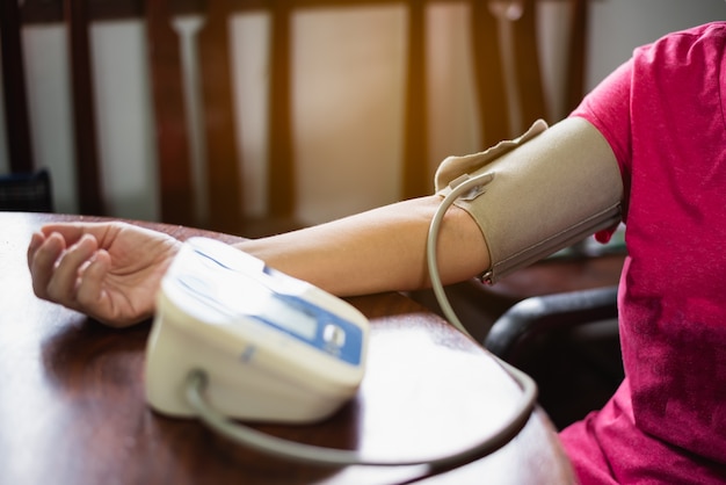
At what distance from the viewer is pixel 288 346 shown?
17.6 inches

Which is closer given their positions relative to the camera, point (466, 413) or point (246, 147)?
point (466, 413)

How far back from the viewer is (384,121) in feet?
6.97

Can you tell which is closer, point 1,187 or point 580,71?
point 1,187

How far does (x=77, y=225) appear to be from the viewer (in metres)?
0.62

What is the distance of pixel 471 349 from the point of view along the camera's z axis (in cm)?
60

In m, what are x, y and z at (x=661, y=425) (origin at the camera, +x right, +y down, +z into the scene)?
(0.32, 0.20, 0.75)

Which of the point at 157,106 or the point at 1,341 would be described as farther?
the point at 157,106

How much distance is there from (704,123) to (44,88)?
1623 mm

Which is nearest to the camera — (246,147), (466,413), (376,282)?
(466,413)

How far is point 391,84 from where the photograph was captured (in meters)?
2.10

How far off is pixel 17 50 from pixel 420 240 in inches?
56.2

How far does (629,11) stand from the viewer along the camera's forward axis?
2213 mm

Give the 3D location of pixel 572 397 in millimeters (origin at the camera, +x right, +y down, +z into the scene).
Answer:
(586, 434, 1967)

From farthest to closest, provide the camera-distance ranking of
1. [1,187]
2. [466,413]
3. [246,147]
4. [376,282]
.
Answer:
[246,147], [1,187], [376,282], [466,413]

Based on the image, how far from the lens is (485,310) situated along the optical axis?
1928mm

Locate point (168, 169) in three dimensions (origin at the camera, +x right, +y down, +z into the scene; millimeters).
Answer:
(-513, -191, 1854)

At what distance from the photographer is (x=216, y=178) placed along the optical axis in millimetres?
1912

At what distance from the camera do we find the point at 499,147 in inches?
32.0

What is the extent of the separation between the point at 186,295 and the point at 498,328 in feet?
2.04

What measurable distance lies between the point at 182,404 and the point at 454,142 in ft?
6.00

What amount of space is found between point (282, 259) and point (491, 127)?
155 centimetres

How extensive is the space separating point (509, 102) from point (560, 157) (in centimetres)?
145
